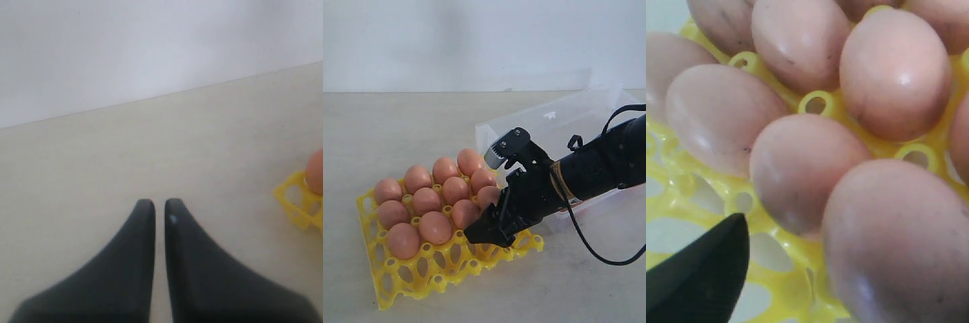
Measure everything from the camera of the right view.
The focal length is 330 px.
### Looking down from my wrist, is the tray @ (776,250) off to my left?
Yes.

